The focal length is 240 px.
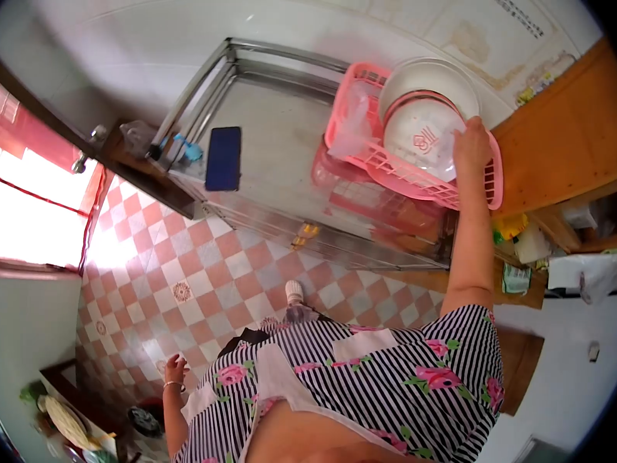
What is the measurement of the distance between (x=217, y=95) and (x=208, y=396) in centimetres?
68.4

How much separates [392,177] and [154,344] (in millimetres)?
1669

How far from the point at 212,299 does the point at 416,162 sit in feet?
4.356

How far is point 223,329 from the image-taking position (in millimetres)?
1328

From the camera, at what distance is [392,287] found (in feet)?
5.023

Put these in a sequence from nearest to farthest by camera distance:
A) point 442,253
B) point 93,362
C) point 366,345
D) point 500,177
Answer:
point 366,345, point 500,177, point 442,253, point 93,362

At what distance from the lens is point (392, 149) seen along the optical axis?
49.2 cm

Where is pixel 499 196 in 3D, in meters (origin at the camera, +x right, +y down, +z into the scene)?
(0.450, -0.074, 0.417)

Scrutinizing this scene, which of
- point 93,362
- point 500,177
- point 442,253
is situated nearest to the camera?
point 500,177

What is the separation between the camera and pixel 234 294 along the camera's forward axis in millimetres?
1366

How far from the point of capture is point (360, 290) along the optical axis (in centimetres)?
147.6

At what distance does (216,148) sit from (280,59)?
0.330 m

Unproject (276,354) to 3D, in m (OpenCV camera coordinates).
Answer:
(-0.043, 0.177, 0.306)

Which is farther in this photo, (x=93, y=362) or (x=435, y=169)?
(x=93, y=362)

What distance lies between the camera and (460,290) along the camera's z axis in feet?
1.100

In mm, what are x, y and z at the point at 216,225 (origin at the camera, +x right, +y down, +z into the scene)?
(-577, -32, 1412)

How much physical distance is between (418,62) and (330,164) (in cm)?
32.7

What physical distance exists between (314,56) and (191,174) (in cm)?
46.9

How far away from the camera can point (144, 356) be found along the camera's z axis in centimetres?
117.7

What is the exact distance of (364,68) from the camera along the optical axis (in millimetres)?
434

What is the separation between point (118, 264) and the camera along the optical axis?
49.36 inches

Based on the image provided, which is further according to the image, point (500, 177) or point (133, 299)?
point (133, 299)
